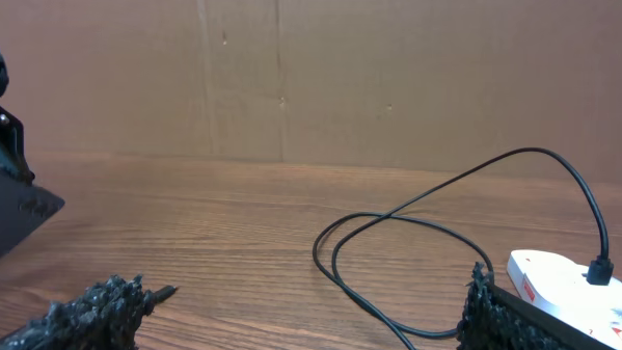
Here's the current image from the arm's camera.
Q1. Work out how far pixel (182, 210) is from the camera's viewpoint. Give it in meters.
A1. 0.501 m

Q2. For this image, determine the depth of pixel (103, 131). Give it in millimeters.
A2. 709 mm

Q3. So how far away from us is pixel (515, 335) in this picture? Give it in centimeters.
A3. 7.4 cm

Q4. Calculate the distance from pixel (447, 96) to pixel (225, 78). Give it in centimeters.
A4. 39.1 cm

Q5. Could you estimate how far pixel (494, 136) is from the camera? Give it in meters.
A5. 0.575 m

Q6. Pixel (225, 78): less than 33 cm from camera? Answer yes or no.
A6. no

